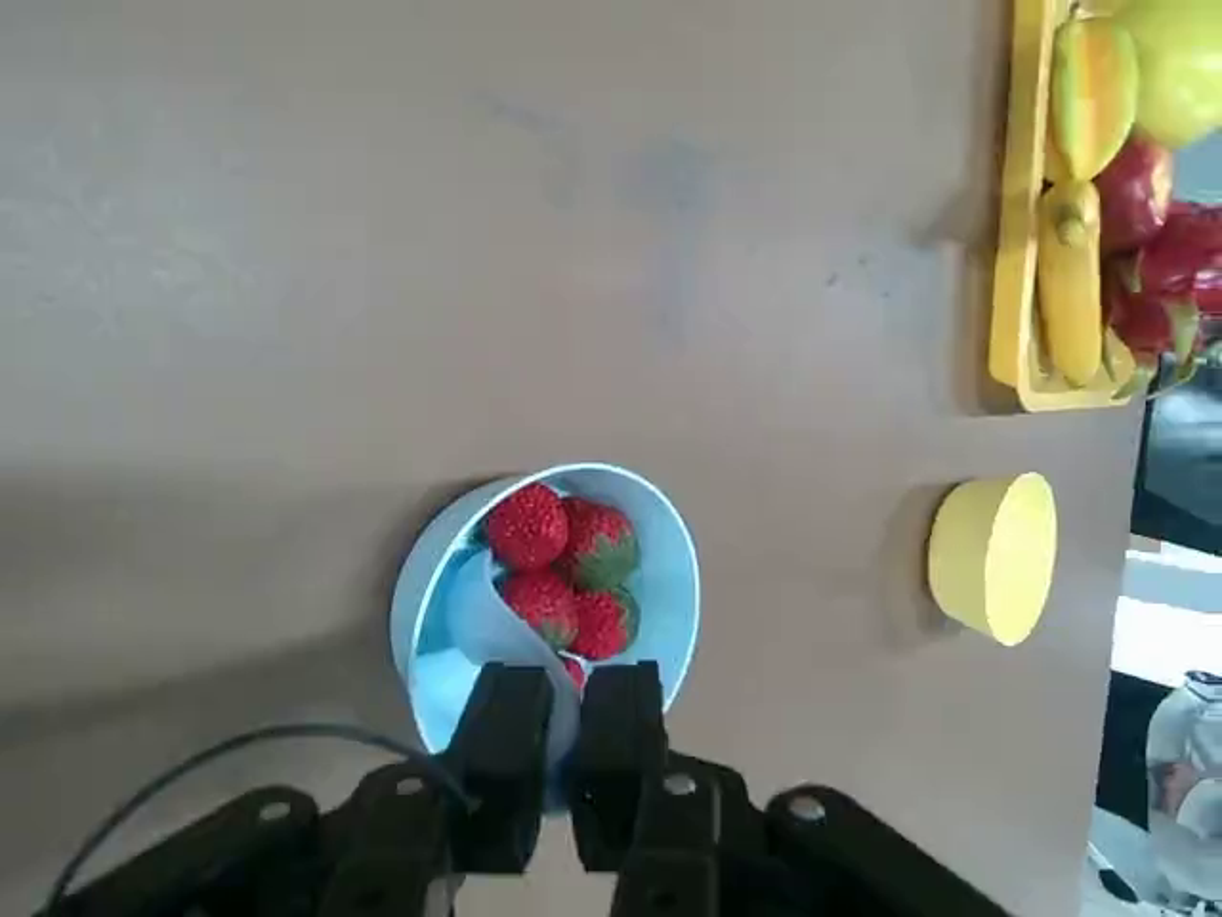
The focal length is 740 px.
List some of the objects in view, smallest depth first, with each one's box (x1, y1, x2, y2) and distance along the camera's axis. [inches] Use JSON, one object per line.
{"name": "light blue bowl", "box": [390, 462, 699, 753], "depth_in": 9.3}
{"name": "red strawberry", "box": [485, 483, 569, 571], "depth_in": 10.1}
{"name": "red strawberry", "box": [500, 569, 577, 650], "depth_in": 10.1}
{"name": "red strawberry", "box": [558, 497, 640, 590], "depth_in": 10.7}
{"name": "red strawberry", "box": [571, 588, 640, 661], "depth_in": 11.1}
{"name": "yellow cup", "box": [928, 472, 1058, 646], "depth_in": 18.2}
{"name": "yellow tray", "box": [989, 0, 1130, 411], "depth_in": 19.9}
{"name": "yellow banana", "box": [1037, 181, 1104, 388], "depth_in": 20.4}

